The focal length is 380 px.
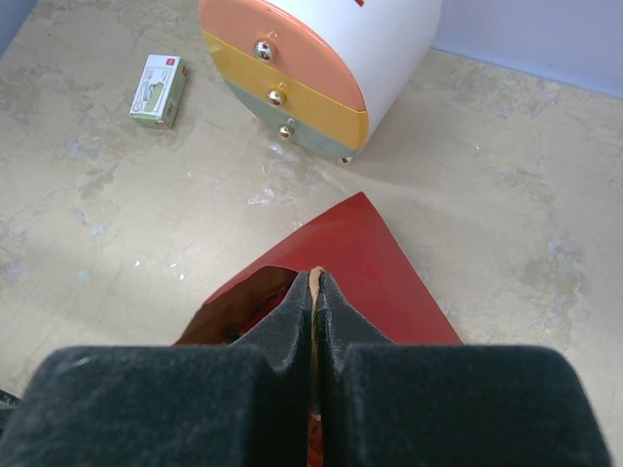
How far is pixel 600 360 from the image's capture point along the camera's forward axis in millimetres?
477

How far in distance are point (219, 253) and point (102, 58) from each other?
1.357ft

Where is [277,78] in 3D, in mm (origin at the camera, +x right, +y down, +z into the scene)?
(-44, -176, 418)

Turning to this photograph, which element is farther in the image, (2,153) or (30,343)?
(2,153)

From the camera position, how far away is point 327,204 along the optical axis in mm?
552

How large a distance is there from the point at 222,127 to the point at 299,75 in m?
0.243

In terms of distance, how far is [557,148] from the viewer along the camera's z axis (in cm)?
55.2

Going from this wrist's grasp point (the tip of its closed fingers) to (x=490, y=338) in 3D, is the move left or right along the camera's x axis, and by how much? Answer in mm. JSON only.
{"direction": "right", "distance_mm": 224}

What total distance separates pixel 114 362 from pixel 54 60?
82.3cm

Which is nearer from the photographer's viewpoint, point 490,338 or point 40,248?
point 490,338

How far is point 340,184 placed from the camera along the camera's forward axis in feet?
1.836

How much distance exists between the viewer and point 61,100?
63.2 centimetres

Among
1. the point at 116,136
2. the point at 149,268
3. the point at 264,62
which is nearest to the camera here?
the point at 264,62

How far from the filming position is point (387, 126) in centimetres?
57.8

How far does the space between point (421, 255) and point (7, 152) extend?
2.211 ft

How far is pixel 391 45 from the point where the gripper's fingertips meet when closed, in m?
0.320

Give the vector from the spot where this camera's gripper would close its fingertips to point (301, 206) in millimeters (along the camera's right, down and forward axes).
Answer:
(-23, -62, 405)

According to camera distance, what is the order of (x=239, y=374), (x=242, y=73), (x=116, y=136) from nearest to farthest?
(x=239, y=374) → (x=242, y=73) → (x=116, y=136)

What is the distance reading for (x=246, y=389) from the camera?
33mm

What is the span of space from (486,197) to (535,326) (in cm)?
18.5

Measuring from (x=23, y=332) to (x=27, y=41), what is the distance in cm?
50.9

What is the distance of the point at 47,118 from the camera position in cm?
62.5

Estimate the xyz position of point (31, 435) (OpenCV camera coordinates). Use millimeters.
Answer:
(-23, 16, 30)

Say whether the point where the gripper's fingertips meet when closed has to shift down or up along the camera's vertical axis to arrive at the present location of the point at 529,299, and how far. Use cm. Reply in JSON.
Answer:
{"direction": "down", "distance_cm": 6.4}

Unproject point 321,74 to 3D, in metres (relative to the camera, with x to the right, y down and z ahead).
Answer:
(0.004, -0.159, 0.369)

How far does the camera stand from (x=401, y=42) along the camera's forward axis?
390mm
